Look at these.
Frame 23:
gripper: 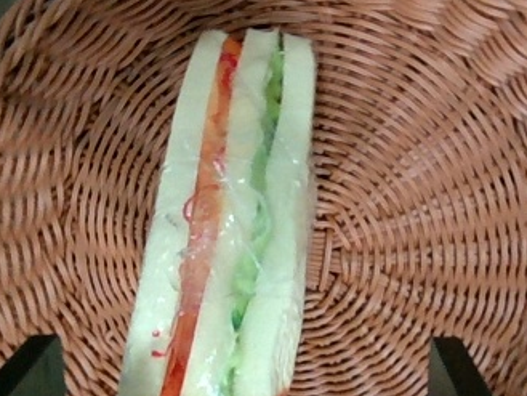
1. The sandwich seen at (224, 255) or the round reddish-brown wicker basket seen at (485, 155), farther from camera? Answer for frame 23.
the round reddish-brown wicker basket
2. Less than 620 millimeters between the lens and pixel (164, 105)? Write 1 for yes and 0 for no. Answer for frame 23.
1
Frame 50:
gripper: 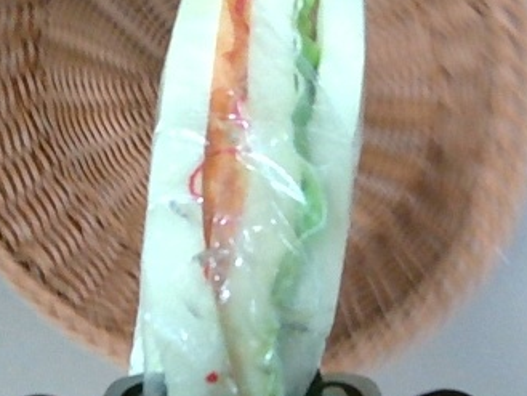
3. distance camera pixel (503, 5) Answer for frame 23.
205 millimeters
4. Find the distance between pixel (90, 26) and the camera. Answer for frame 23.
244 millimeters
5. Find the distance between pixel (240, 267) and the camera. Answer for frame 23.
197 millimeters
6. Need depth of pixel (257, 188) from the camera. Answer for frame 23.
212 millimeters
